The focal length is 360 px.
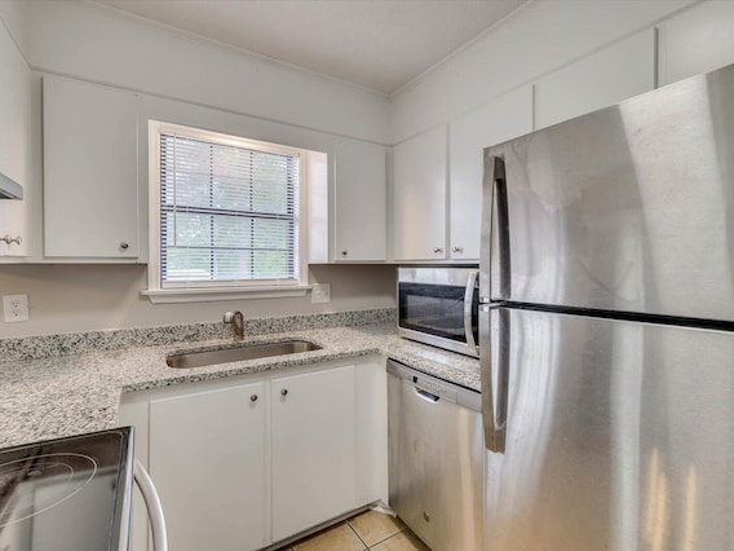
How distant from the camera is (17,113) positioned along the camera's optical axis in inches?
50.4

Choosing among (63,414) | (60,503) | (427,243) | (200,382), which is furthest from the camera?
(427,243)

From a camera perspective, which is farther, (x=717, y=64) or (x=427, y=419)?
(x=427, y=419)

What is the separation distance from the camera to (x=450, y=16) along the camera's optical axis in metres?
1.65

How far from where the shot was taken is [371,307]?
2.60m

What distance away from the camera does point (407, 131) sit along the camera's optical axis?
2.26 meters

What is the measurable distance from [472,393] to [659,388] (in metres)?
0.69

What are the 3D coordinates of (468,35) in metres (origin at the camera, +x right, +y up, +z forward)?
(0.50, 1.19, 1.79)

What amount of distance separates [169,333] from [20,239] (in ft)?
2.53

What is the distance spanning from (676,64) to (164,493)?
91.3 inches

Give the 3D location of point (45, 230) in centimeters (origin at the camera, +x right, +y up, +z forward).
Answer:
(-131, 18, 145)

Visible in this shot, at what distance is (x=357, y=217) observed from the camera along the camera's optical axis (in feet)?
7.41

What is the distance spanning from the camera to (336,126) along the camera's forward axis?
86.8 inches

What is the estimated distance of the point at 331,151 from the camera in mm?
2171

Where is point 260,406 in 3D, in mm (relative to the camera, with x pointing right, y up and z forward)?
(-465, -570, 1556)

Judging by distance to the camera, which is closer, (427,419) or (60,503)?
(60,503)

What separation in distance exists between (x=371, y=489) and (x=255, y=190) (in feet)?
5.82

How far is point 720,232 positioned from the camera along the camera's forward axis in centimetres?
66

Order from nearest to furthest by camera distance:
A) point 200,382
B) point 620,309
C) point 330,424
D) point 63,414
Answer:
1. point 620,309
2. point 63,414
3. point 200,382
4. point 330,424

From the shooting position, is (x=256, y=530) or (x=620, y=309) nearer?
(x=620, y=309)

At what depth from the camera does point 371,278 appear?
2.61m

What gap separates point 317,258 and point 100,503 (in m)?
1.68

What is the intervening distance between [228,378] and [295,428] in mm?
400
